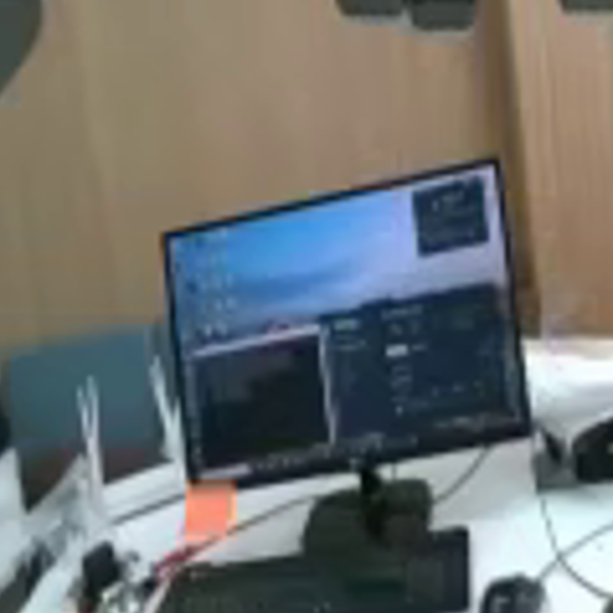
depth reading for the monitor seen at (352,321) ... 1.10 m
